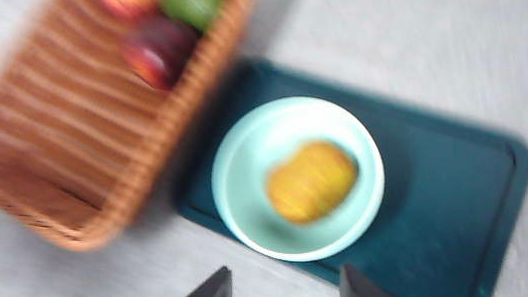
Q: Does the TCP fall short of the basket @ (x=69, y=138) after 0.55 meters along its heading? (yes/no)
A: No.
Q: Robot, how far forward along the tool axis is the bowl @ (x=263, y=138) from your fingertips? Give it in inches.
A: 9.5 inches.
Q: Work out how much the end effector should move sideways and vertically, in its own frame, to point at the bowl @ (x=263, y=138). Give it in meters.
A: 0.017 meters to the left; 0.034 meters down.
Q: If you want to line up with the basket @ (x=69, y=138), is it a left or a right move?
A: Left.
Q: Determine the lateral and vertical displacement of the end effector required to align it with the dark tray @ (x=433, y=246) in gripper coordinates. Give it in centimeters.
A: 11.2 centimeters to the right; 10.5 centimeters down.
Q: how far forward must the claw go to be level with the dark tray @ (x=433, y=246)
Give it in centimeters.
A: 19.6 centimeters.
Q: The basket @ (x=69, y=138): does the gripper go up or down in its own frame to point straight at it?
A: Down.
